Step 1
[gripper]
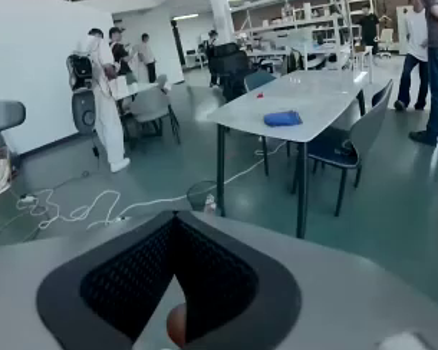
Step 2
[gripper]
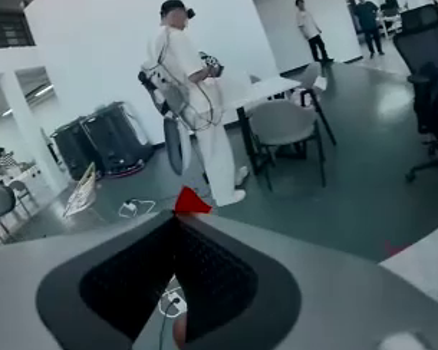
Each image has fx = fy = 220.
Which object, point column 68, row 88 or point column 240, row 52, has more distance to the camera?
Looking at point column 68, row 88 and point column 240, row 52, the one further back is point column 68, row 88.
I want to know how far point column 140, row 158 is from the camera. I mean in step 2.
The camera sees point column 140, row 158 at a depth of 10.1 feet.
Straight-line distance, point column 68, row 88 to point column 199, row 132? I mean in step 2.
In the real scene, point column 68, row 88 and point column 199, row 132 are separated by 10.3 feet, point to point.
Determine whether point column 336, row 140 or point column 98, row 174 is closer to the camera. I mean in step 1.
Between point column 336, row 140 and point column 98, row 174, the one closer to the camera is point column 336, row 140.
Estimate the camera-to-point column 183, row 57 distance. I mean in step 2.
Measured from the camera, point column 183, row 57 is 4.1 feet away.
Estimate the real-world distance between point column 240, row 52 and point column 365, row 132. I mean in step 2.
Point column 240, row 52 and point column 365, row 132 sit about 6.0 feet from each other.
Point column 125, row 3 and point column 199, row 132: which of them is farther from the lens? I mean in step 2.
Given point column 125, row 3 and point column 199, row 132, the farther one from the lens is point column 125, row 3.
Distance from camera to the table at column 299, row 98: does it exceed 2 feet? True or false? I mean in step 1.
true
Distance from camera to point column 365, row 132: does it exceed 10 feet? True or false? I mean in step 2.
false
